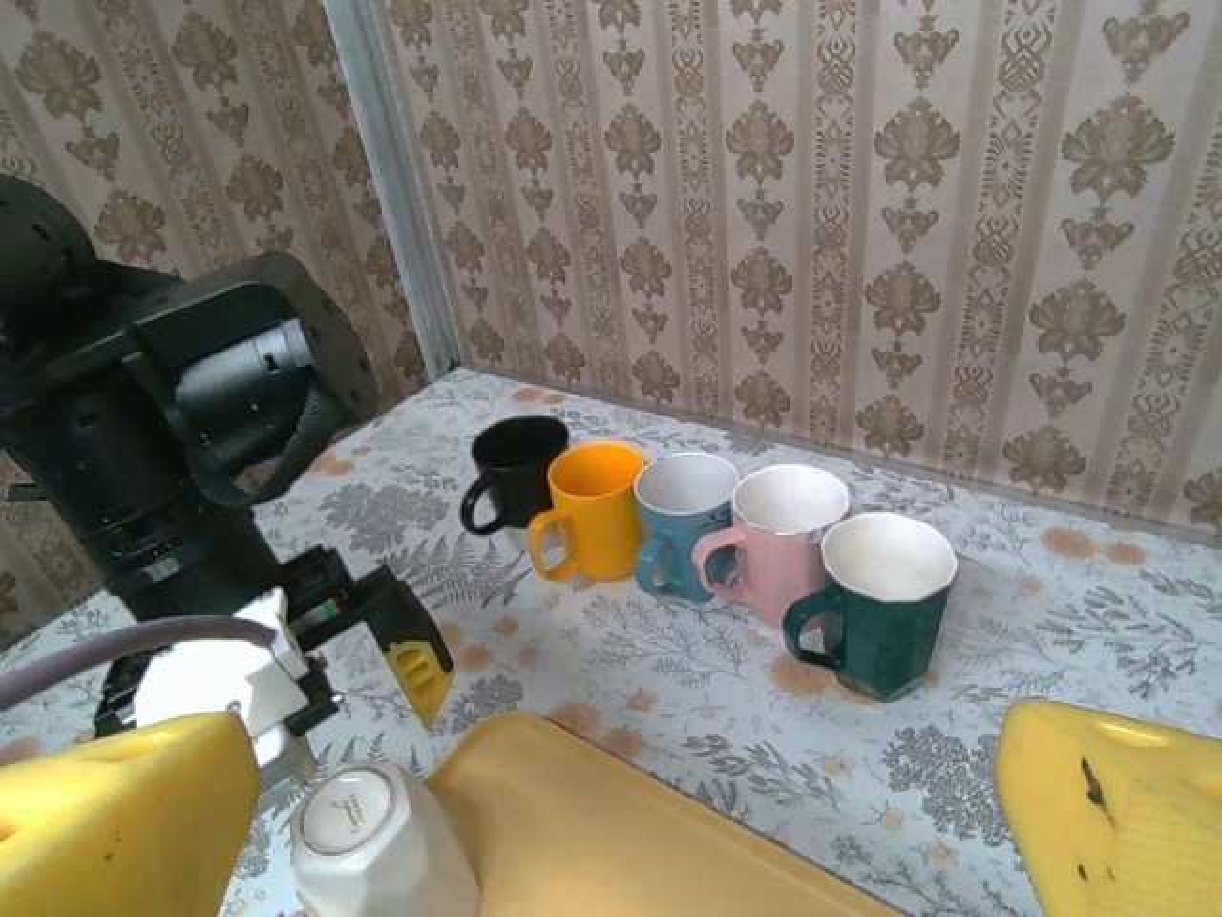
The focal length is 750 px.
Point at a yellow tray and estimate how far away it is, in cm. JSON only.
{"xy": [569, 831], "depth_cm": 45.9}
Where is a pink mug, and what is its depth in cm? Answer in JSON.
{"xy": [787, 505], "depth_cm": 56.5}
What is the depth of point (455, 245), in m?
0.990
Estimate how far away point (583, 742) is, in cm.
49.6
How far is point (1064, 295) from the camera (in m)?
0.602
